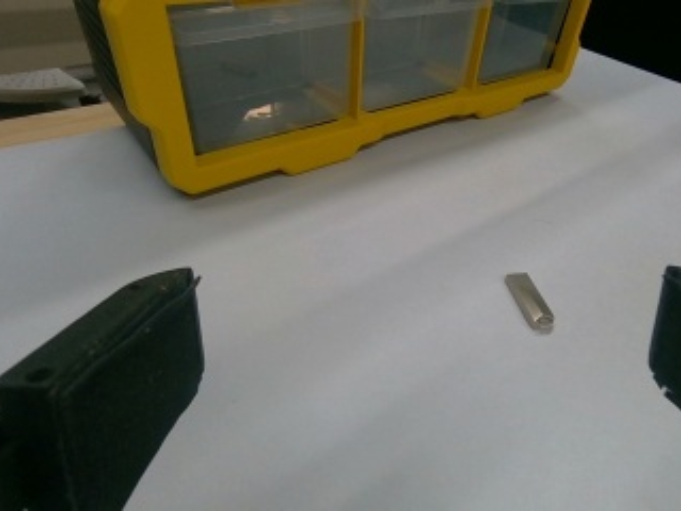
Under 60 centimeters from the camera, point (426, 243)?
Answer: yes
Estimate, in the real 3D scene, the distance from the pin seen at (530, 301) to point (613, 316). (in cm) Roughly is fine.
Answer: About 4 centimeters apart.
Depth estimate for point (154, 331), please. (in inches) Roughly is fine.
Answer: 3 inches or so.
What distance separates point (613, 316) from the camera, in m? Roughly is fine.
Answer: It's about 0.23 meters away.
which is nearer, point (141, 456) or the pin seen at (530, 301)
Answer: Point (141, 456) is nearer.
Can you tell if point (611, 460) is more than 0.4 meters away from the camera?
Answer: no
